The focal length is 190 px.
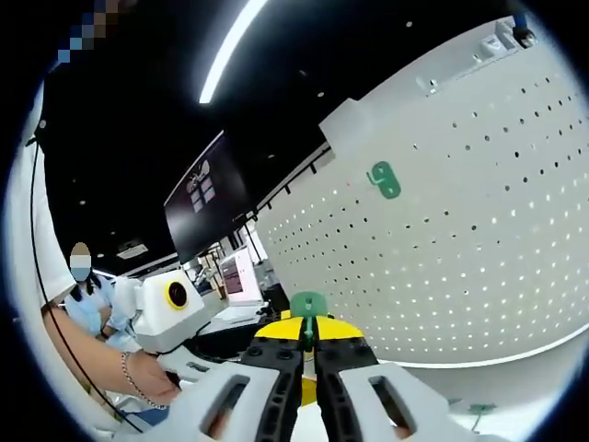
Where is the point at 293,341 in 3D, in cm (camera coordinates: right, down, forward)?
(-0.5, 5.0, 7.5)

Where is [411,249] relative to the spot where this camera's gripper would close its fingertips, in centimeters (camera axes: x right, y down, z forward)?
(11.7, -2.8, 8.2)

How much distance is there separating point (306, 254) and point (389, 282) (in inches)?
6.35

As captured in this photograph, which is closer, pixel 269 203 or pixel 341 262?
pixel 341 262

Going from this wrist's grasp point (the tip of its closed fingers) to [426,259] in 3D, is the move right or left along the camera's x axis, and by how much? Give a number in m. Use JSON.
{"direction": "right", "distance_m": 0.132}

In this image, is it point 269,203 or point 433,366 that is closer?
point 433,366

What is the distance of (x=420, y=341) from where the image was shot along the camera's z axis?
22.5 cm

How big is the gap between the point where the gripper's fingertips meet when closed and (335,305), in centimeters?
23.7

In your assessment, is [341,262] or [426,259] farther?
[341,262]

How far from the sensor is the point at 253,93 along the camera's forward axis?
2039mm

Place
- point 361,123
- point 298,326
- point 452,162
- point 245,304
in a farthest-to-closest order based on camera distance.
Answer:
point 361,123 → point 245,304 → point 452,162 → point 298,326

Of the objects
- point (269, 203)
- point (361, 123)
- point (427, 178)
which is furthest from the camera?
point (269, 203)

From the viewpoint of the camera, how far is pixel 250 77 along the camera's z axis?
178.0 cm

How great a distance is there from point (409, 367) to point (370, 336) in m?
0.104

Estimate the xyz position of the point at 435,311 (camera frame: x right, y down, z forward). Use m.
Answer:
(0.174, 0.114, 0.199)

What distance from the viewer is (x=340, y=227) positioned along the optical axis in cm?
28.1

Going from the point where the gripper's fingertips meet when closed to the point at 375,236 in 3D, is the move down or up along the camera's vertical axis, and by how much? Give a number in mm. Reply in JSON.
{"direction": "up", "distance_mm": 42}

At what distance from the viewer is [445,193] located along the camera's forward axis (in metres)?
0.162

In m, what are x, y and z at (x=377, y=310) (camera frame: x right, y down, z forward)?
(0.114, 0.134, 0.272)

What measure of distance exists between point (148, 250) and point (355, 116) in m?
6.391

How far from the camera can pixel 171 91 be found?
1.346 m

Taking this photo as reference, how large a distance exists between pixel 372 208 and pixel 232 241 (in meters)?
0.734

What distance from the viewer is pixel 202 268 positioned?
449.1cm

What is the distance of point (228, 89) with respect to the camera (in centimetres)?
183.0

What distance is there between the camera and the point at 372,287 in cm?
26.9

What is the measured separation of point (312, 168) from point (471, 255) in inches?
155.15

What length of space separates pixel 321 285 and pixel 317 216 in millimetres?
135
